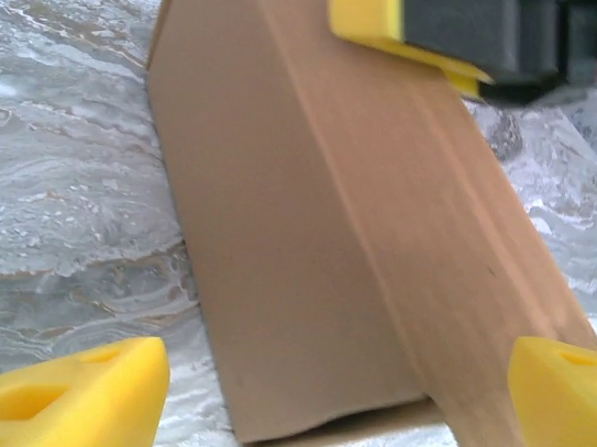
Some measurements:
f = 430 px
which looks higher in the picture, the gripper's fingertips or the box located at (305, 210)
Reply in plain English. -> The box located at (305, 210) is higher in the picture.
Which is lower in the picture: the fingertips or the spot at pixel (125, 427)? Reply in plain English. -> The spot at pixel (125, 427) is lower in the picture.
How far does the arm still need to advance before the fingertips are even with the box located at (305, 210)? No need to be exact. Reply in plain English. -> In the pointing direction, the distance still to close between the jaws and the box located at (305, 210) is 3 inches.
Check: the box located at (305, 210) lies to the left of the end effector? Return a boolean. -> True
